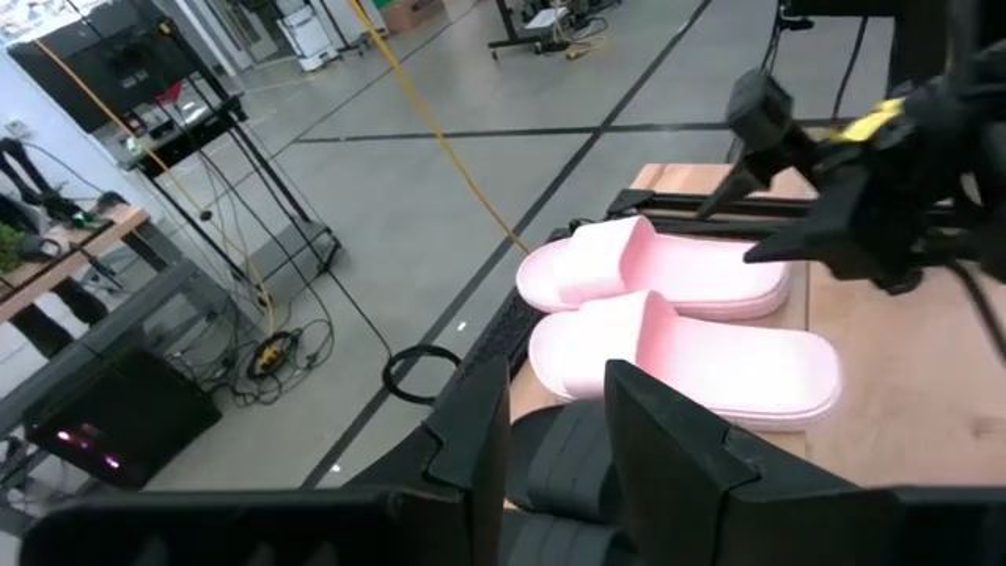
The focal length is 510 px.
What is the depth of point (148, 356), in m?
2.076
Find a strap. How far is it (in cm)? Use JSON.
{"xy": [571, 472], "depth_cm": 33.4}
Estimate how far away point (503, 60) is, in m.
4.200
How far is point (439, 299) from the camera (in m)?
2.290
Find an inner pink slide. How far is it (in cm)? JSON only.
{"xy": [616, 258], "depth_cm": 47.1}
